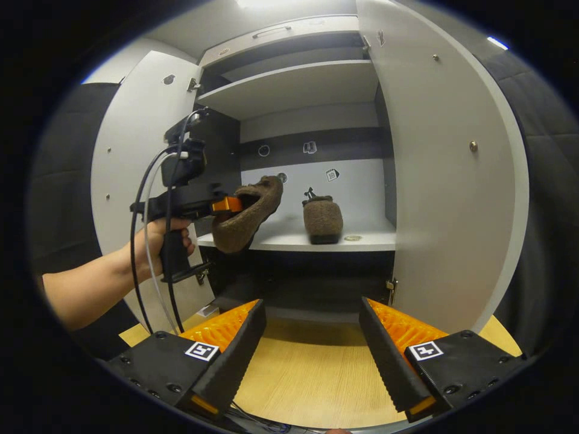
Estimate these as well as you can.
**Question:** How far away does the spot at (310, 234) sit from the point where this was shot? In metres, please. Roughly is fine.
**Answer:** 0.37 m

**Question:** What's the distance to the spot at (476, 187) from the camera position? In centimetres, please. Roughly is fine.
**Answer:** 9 cm

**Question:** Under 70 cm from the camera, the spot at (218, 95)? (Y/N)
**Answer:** Y

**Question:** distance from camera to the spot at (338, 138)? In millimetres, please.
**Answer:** 548 mm

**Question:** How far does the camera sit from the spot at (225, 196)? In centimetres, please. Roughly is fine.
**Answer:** 28 cm

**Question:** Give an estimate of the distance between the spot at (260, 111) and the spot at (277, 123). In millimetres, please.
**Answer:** 80 mm

